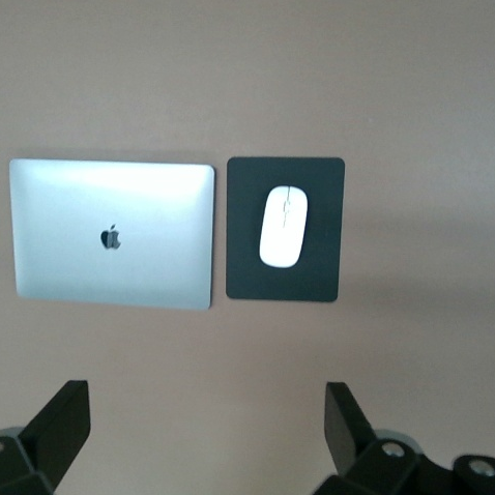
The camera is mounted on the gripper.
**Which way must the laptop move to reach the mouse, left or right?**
right

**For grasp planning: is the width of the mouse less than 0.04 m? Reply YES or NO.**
NO

